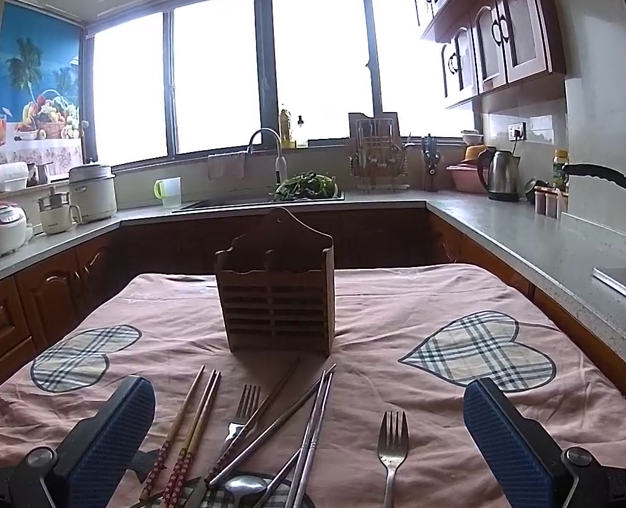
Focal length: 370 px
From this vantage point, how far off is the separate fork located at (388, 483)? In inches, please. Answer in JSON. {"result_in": 9.7}
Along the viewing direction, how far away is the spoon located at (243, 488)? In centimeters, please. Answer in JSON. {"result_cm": 24.9}
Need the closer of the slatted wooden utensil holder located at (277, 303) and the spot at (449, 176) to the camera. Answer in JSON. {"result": "slatted wooden utensil holder located at (277, 303)"}
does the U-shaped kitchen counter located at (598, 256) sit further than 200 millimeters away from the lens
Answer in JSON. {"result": true}
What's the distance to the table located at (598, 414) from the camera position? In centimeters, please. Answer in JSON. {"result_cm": 26.7}
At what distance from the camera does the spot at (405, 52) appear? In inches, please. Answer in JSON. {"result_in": 78.9}
